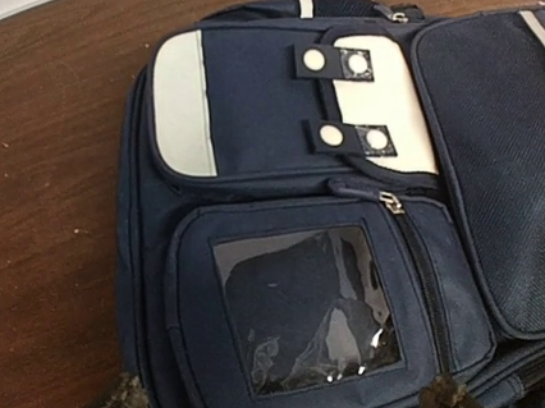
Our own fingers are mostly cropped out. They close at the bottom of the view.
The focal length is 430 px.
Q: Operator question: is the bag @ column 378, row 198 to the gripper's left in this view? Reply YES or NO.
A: NO.
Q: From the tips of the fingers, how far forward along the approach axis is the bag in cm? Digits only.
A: 14.9
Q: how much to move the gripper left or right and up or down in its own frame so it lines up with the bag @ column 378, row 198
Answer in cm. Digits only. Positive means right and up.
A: [5.3, -2.3]
